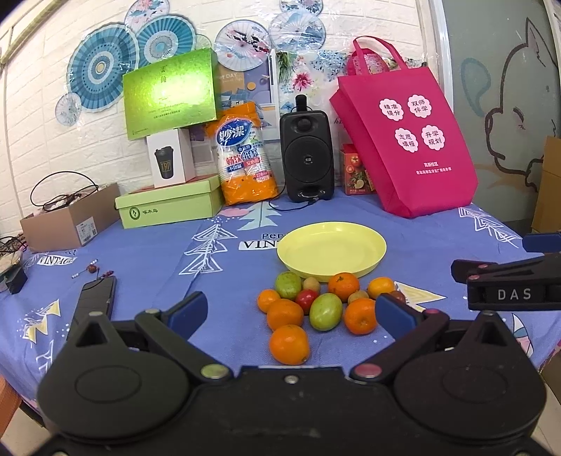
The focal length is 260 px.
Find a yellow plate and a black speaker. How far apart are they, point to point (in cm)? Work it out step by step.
Yellow plate: at (320, 250), depth ≈ 46.0 cm
Black speaker: at (306, 148), depth ≈ 62.2 cm
Offset across the image ≈ 23.9 cm
Depth offset = 62.2 - 46.0 = 16.2 cm
Straight-line distance = √(offset across the image² + depth offset²) = √(23.9² + 16.2²) = 28.9 cm
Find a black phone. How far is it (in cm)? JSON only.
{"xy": [98, 293], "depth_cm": 35.7}
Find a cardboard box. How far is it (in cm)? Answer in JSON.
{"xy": [71, 227], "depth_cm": 51.8}
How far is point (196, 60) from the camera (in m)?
0.54
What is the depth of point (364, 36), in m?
0.59
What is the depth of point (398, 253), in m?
0.43
